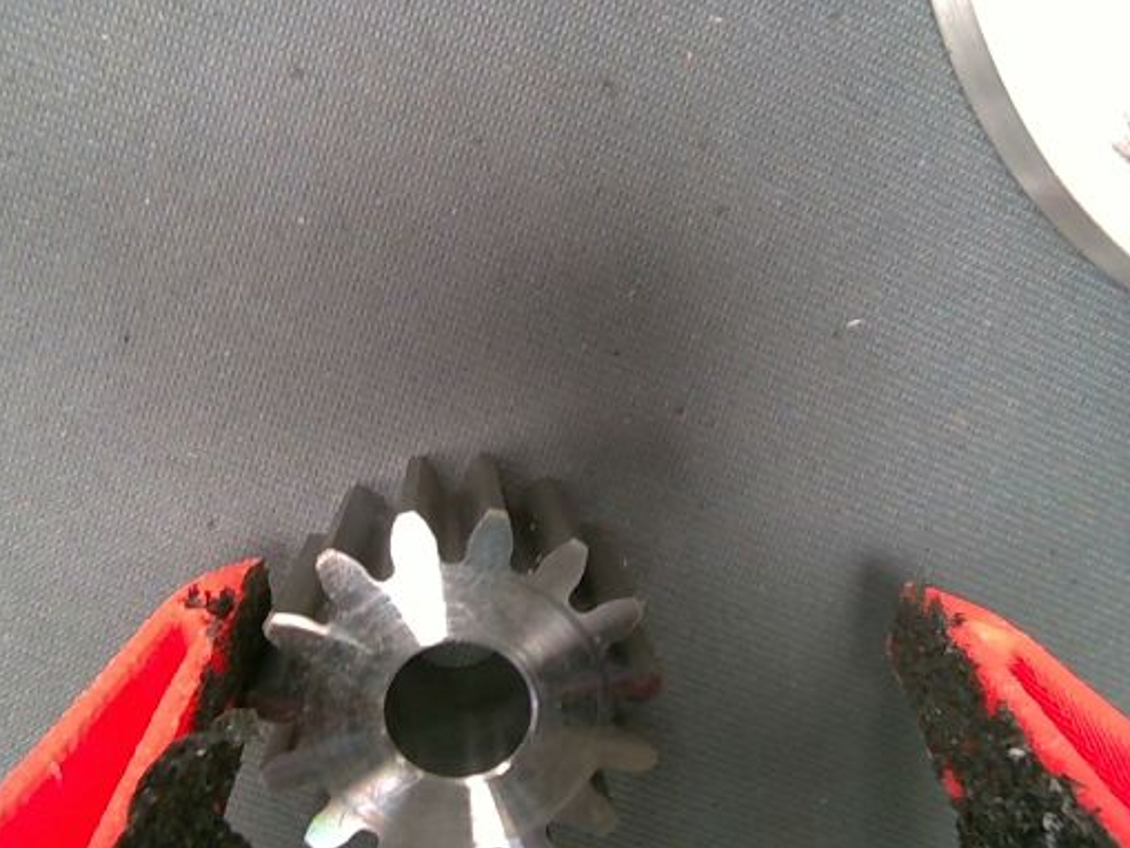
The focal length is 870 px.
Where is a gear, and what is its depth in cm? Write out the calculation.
Location: (453, 731)
Edges: (303, 678), (656, 678)
Apparent span = 656 - 303 = 353 px
Physical span ≈ 3.6 cm
Distance from the camera = focal length · physical span / apparent span = 870 · 3.6 / 353 = 8.9 cm
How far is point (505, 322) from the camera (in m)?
0.109
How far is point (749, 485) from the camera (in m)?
0.114
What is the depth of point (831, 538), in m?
0.116
